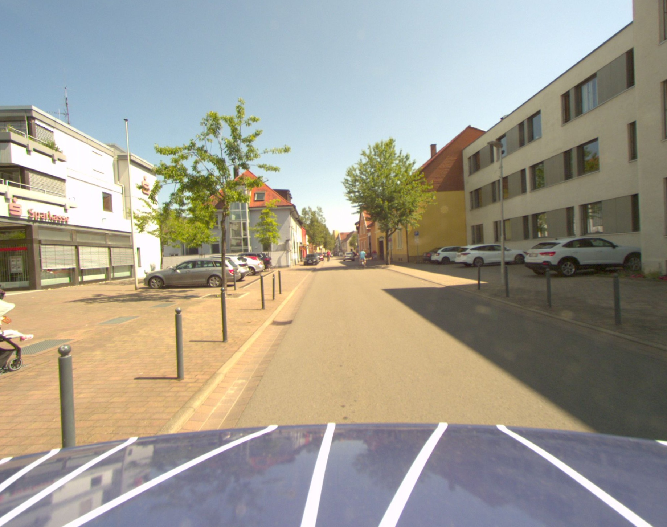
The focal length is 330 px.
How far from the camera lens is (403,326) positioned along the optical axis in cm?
727

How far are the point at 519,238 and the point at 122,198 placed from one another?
1171 inches

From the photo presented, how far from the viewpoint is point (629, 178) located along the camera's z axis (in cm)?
1522

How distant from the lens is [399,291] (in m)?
12.8

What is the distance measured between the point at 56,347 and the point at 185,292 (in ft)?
29.7

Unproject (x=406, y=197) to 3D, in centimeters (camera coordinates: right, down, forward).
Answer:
(614, -549, 2766)

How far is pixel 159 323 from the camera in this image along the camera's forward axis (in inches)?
333

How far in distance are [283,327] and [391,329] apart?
2688mm

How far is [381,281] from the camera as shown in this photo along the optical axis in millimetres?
16909

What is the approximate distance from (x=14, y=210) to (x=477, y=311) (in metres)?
19.7

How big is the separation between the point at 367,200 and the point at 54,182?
21957mm

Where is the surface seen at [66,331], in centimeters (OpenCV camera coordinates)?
(-638, 161, 791)

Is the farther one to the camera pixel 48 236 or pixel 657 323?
pixel 48 236

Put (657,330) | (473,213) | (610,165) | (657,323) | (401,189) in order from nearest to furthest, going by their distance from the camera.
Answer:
(657,330), (657,323), (610,165), (401,189), (473,213)

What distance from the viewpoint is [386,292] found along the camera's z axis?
496 inches

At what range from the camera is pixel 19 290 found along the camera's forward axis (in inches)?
637

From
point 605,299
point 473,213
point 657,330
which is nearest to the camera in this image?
point 657,330

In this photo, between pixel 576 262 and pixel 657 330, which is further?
pixel 576 262

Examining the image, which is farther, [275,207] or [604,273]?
[275,207]

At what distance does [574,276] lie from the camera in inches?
513

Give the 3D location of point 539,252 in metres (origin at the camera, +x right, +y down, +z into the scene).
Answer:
(8.49, -0.46, 13.60)

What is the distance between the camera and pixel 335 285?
1618 cm

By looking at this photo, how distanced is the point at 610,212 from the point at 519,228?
775 cm
